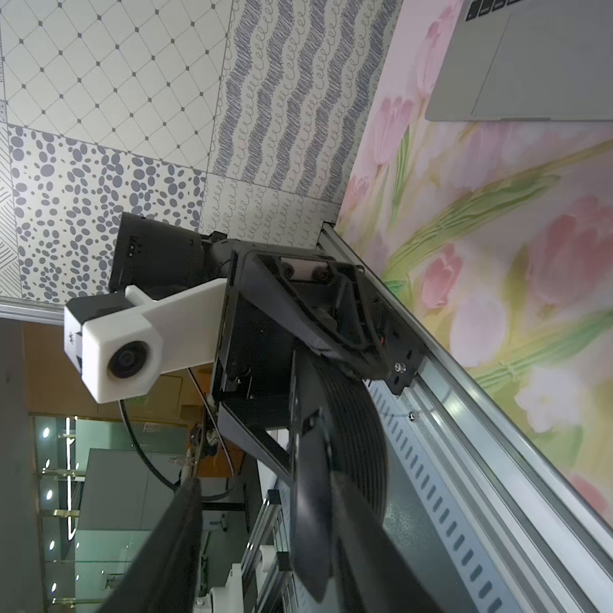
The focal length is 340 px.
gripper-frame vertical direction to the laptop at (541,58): up
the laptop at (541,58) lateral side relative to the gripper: right
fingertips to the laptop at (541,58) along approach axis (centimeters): 27.4
